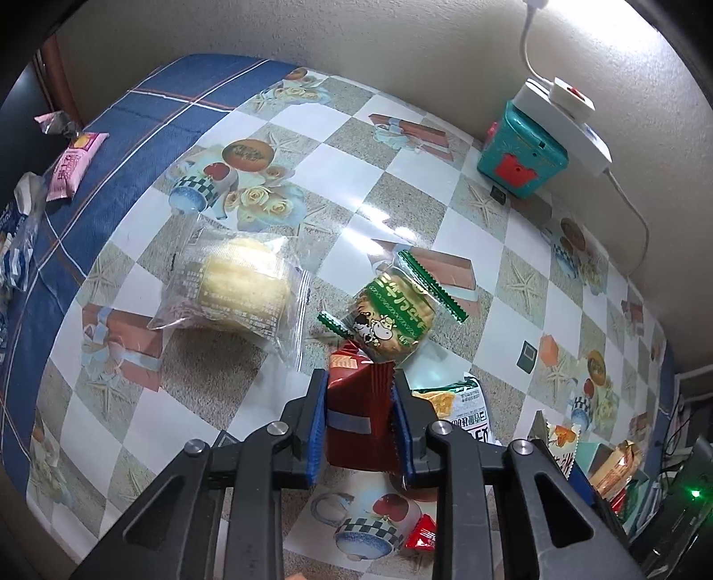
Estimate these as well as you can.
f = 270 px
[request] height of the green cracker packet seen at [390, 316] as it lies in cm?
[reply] 2.3 cm
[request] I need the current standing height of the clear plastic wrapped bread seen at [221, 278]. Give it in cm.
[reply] 4.3 cm
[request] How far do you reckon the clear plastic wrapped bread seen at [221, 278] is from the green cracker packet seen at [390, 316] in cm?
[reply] 9.8 cm
